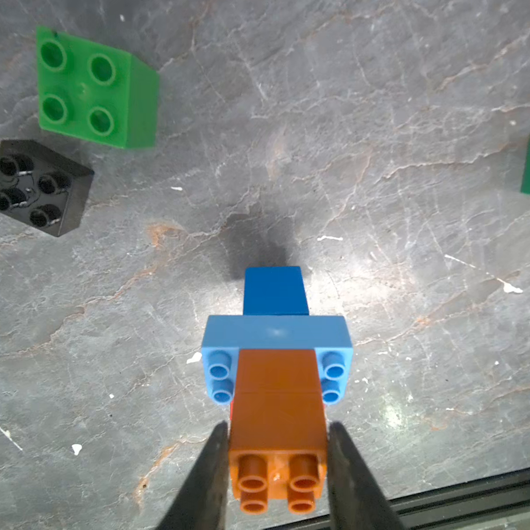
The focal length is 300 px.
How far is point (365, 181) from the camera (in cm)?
16.9
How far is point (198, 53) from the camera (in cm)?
14.1
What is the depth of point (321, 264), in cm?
18.5
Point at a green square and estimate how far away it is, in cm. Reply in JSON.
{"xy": [94, 87], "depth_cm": 10.9}
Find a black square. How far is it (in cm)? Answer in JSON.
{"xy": [39, 188], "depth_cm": 13.4}
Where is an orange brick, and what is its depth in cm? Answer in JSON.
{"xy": [278, 403], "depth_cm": 10.2}
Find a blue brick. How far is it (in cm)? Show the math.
Pixel: (275, 292)
Endpoints: (244, 291), (304, 291)
Size in the image = 304 - 244 = 60 px
Physical size ~ 3.1 cm
Distance = focal length * physical size / size in the image = 300 * 3.1 / 60 = 15.5 cm
